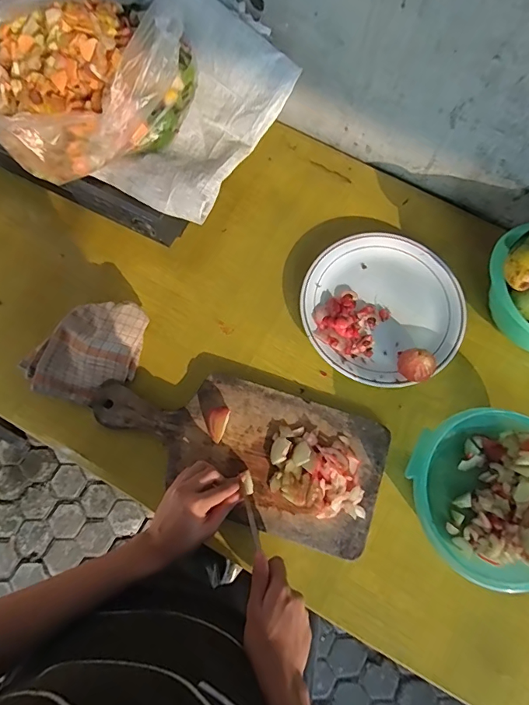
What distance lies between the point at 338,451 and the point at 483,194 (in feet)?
1.437

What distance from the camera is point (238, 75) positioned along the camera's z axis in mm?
553

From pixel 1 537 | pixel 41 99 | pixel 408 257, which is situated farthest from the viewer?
pixel 1 537

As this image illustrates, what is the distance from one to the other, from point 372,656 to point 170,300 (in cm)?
113.2

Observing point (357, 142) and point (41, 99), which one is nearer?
point (41, 99)

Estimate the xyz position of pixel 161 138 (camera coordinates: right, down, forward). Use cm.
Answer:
(-13.0, -27.1, 54.7)

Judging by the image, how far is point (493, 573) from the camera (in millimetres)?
486

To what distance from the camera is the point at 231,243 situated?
642 millimetres

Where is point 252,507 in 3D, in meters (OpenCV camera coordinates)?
(-0.015, 0.188, 0.525)

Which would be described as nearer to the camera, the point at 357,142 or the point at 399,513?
the point at 399,513

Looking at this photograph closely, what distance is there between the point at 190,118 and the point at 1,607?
22.65 inches

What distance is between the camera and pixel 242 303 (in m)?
0.617

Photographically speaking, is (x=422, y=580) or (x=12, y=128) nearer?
(x=12, y=128)

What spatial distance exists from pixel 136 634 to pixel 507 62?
0.703m

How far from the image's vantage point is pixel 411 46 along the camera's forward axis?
503mm

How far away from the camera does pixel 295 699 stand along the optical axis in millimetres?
383

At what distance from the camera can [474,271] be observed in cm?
64.7

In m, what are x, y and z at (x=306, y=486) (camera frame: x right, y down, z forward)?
(0.050, 0.162, 0.523)

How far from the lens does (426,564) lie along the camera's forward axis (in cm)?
52.8

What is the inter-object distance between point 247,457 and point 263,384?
100mm

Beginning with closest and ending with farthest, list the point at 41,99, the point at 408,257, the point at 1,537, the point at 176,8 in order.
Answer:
1. the point at 176,8
2. the point at 41,99
3. the point at 408,257
4. the point at 1,537

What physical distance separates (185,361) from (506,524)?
0.446 metres

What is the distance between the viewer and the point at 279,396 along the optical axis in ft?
1.852
